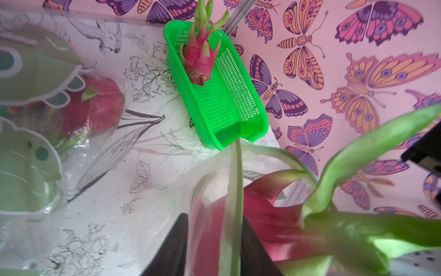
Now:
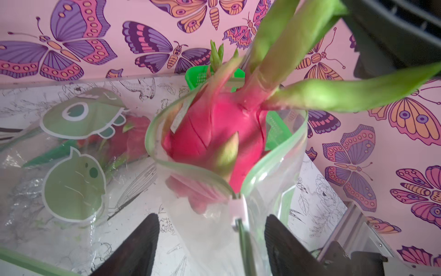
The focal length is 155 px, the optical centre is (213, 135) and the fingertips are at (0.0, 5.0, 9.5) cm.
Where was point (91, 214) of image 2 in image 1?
[45, 206]
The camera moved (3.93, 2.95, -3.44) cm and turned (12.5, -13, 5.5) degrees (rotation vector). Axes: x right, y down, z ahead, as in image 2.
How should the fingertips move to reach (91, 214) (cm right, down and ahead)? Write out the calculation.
In image 1: (45, 206)
Lens distortion: small
Corrected for the turn = (45, 206) rotated by (-12.5, 13, -5.5) degrees = (100, 247)
Disparity in y = 247 - 214 = 33 px
Pixels from centre = 247 - 135 = 112 px
Depth = (focal length × move down - pixels from centre × move ahead) / disparity = (155 × 2.95 - 112 × (-3.44)) / 33 = (457.25 - (-385.28)) / 33 = 842.53 / 33 = 25.5 cm
Right of the camera ≈ -20.0 cm
Down from the camera ≈ 12.3 cm
Offset = (right, down, depth) - fingertips = (-20.0, 12.3, 25.5) - (0.0, 5.0, 9.5) = (-20.0, 7.3, 16.0) cm
Between the fingers? no
